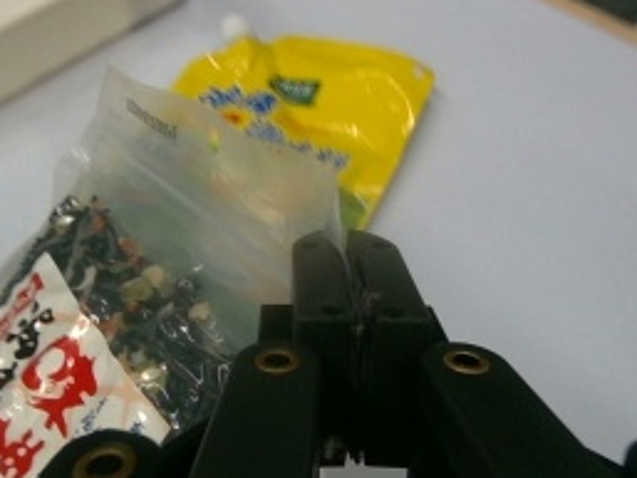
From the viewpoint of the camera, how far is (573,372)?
24.4cm

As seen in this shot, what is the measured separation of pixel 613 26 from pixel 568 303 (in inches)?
8.74

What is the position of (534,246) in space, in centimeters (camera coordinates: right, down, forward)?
(10.9, 0.4, 28.0)

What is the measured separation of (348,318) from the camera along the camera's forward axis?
79mm

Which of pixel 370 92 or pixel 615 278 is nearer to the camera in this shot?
pixel 615 278

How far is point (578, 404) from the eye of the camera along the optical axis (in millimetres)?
236

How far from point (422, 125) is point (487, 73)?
0.063 m

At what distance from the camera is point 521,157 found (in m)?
0.312

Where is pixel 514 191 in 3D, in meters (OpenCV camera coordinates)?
(0.105, -0.025, 0.298)

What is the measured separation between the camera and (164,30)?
0.374 metres

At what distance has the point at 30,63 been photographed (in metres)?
0.327

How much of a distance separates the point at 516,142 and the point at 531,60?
0.073 metres

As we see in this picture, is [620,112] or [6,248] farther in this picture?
[620,112]

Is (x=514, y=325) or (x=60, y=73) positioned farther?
(x=60, y=73)

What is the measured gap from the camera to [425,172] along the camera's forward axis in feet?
1.005

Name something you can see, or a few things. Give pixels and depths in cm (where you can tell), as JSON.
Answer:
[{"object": "red-and-white label", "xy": [73, 365]}, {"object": "yellow-green spouted pouch", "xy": [320, 92], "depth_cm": 31.9}, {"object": "white rectangular tub", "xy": [45, 55], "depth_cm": 33.2}]

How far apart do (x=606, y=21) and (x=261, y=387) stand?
1.337ft

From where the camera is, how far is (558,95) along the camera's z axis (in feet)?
1.112
